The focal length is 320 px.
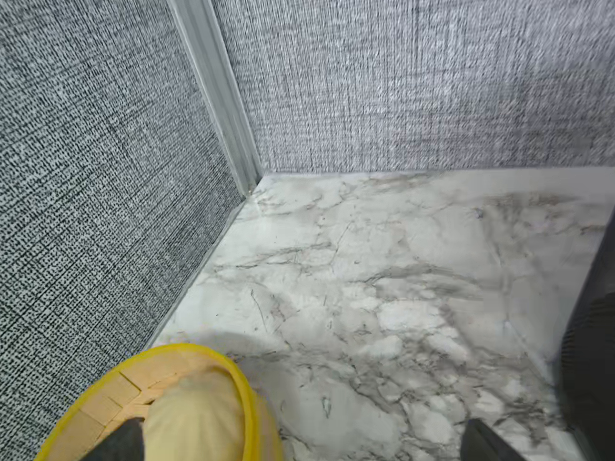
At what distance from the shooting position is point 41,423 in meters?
0.295

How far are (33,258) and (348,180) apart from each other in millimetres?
382

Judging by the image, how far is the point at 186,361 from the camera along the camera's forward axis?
9.55 inches

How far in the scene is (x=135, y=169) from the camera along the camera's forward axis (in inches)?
15.62

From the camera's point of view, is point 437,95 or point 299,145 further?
point 299,145

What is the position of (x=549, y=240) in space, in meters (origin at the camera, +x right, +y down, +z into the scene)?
(0.238, 0.011, 0.325)

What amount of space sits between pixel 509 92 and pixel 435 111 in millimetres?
84

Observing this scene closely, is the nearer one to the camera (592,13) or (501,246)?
(501,246)

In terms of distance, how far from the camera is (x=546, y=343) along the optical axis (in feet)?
0.828

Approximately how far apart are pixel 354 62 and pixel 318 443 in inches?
16.96

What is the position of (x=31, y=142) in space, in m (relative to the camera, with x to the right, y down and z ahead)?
(-0.266, -0.079, 0.303)

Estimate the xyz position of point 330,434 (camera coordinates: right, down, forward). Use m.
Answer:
(0.017, 0.144, 0.231)

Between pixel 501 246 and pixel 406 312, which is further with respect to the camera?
pixel 501 246

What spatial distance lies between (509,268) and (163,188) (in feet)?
1.365

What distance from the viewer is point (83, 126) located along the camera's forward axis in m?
0.343

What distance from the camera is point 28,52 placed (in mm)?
302

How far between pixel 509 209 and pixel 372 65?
0.807 ft

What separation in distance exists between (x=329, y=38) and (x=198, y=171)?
25.4cm

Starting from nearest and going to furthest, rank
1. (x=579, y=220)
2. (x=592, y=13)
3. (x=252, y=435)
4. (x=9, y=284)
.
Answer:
(x=252, y=435) < (x=9, y=284) < (x=579, y=220) < (x=592, y=13)

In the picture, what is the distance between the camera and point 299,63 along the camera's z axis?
1.556 ft

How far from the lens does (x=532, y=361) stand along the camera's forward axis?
245mm

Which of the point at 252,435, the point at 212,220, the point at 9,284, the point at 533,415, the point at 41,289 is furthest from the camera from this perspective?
the point at 212,220

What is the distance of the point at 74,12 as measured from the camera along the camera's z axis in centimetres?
33.8
